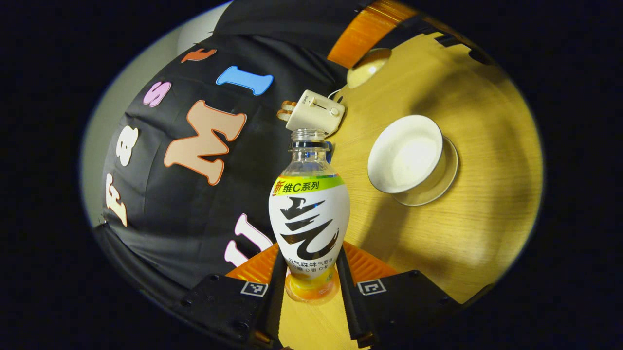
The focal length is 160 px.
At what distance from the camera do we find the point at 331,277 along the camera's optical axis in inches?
4.14

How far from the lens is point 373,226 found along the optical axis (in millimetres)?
187

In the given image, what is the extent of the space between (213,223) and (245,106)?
0.64 m

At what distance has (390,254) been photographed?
0.454ft

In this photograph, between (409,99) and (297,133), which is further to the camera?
(409,99)

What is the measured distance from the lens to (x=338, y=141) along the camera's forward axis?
1.513 feet

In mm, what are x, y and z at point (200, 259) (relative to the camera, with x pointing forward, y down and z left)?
(507, 445, 532)

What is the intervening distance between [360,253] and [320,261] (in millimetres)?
35

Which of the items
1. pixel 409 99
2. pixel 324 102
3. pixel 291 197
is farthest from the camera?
pixel 324 102

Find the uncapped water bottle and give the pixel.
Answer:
[309,214]

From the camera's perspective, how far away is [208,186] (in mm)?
583

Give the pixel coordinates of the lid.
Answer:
(368, 66)

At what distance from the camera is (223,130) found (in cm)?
59.7

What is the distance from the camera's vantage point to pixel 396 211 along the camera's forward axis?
0.535ft

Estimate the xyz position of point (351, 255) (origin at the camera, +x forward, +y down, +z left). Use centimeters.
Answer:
(10.0, 6.6, -3.1)

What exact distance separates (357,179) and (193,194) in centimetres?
67.6

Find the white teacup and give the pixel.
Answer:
(406, 152)

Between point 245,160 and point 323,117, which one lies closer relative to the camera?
point 323,117

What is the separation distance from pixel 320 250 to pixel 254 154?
0.64m

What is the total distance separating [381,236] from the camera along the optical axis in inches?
6.51
